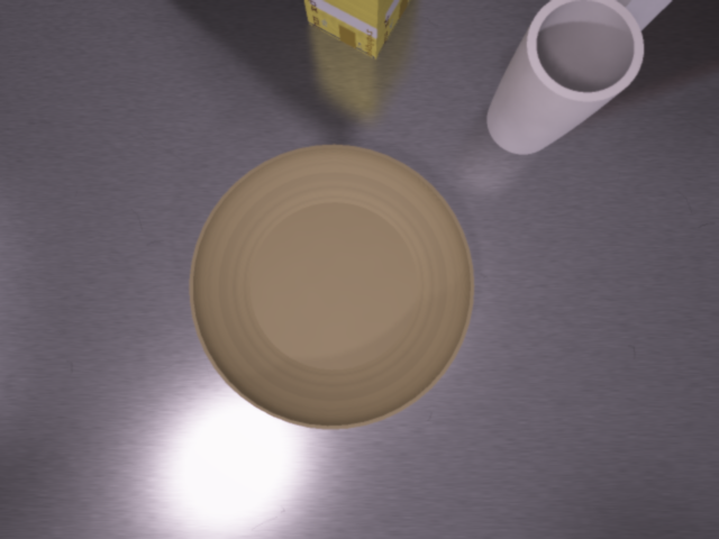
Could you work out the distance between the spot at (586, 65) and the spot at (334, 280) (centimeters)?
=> 19.6 centimetres
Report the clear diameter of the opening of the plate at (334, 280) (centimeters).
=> 17.1 centimetres
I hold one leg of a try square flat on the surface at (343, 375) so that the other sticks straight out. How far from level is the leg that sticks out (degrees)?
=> 67 degrees
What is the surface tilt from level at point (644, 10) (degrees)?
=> 90 degrees
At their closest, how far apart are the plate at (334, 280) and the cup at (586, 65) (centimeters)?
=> 5.7 centimetres
